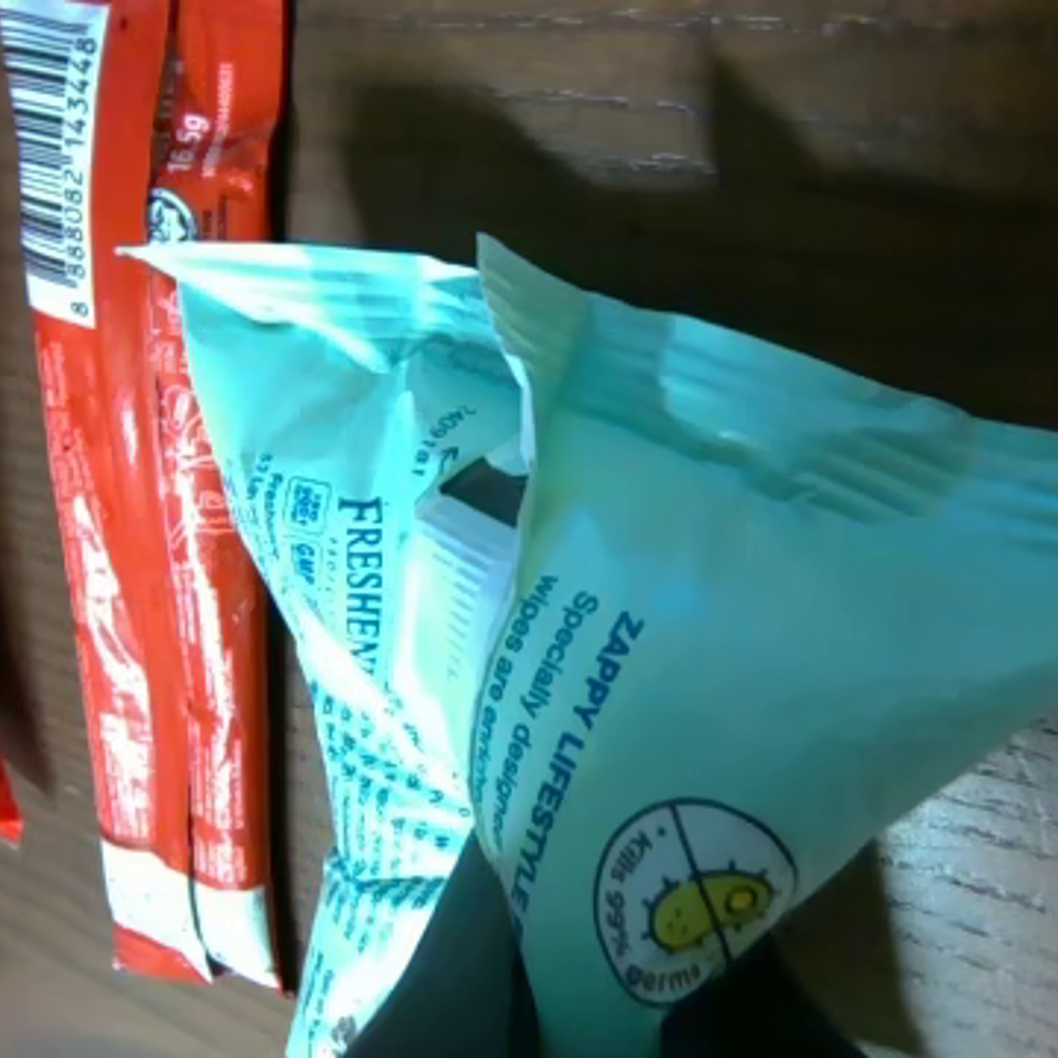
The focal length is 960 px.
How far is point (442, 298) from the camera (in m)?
0.083
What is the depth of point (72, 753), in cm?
15.9
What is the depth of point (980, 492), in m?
0.069
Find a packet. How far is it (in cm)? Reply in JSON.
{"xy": [812, 571], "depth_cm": 6.7}
